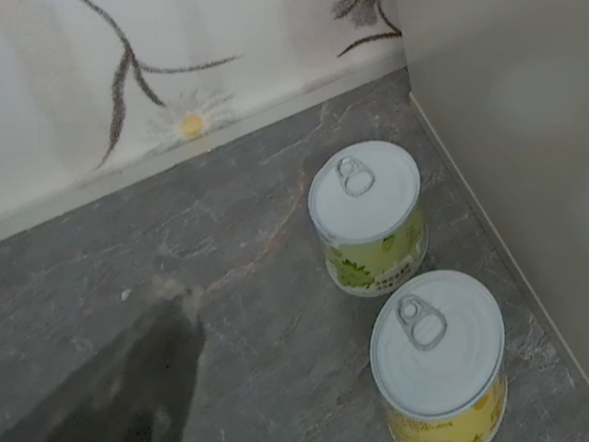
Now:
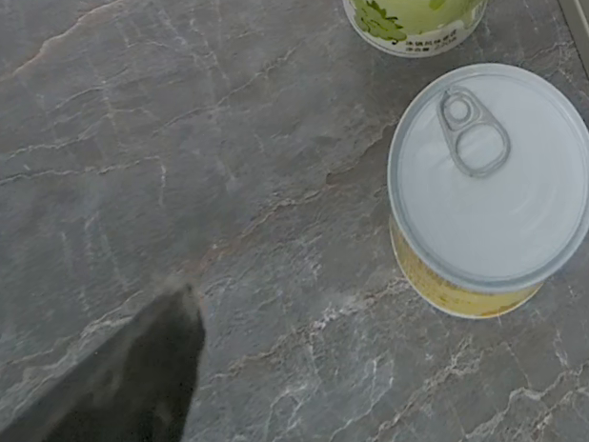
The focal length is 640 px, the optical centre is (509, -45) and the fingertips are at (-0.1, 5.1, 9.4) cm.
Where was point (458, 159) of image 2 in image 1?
[414, 342]
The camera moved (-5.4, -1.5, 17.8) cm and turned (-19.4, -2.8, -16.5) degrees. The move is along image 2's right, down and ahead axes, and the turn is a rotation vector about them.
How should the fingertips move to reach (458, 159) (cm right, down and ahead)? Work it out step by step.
In image 1: (414, 342)
Lens distortion: small, but non-square pixels can throw off triangulation
Depth ~ 22.8 cm
Right of the camera ~ -1.8 cm
Down from the camera ~ 6.8 cm
From the fingertips = (right, down, depth) - fingertips = (-1.8, 6.8, 22.8) - (-0.1, 5.1, 9.4) = (-1.7, 1.7, 13.4) cm
Would the fingertips close on that exact spot? no
